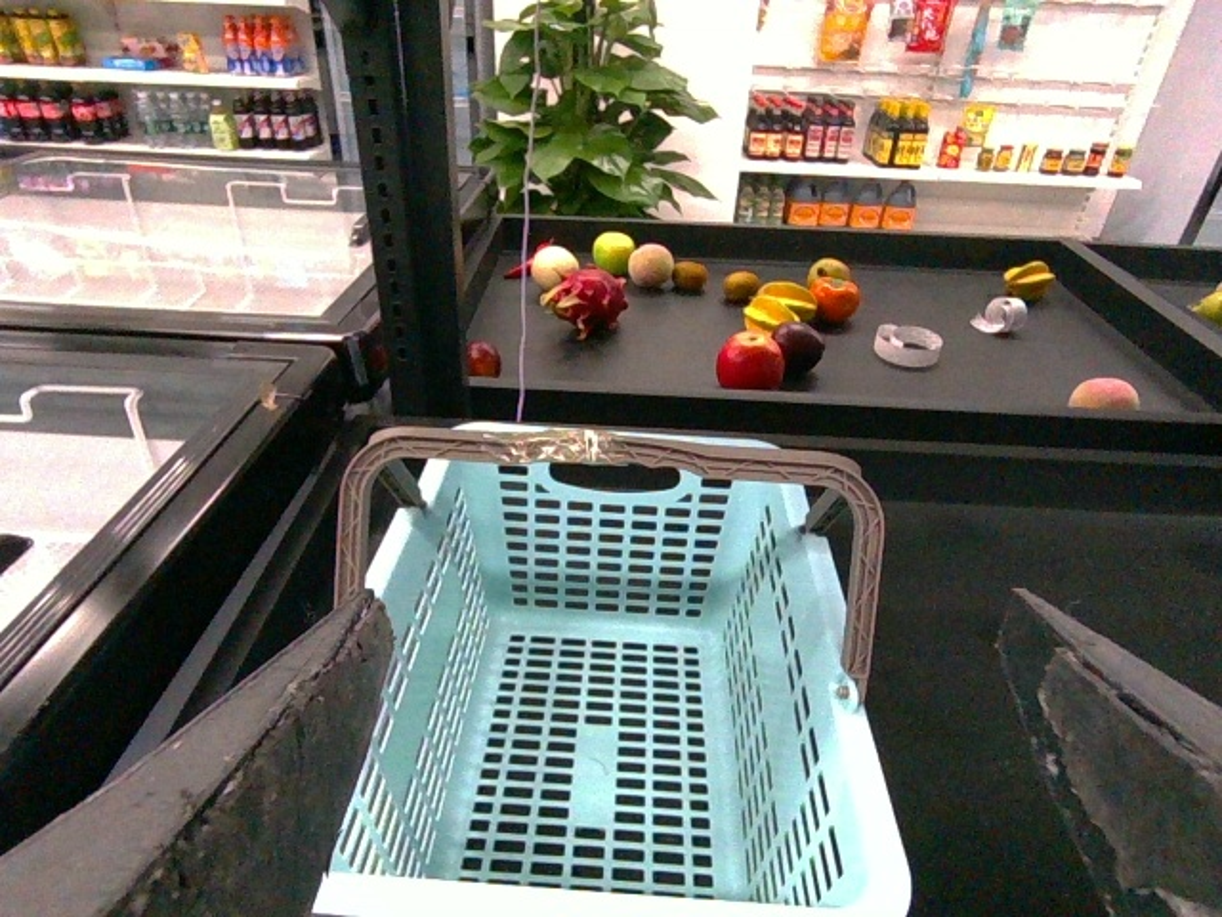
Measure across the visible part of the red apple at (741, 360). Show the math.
Physical size ≈ 9.6 cm
Edge pixels: (716, 360), (783, 360)
Size in pixels = 783 − 716 = 67 px
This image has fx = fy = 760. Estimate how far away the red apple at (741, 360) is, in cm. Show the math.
Depth = focal length × physical size ÷ size in pixels = 760 × 9.6 ÷ 67 = 108.9 cm
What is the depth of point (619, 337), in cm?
127.6
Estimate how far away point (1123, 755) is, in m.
0.08
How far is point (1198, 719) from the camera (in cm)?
7.6
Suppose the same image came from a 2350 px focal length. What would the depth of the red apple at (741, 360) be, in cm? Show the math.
Depth = focal length × physical size ÷ size in pixels = 2350 × 9.6 ÷ 67 = 336.7 cm
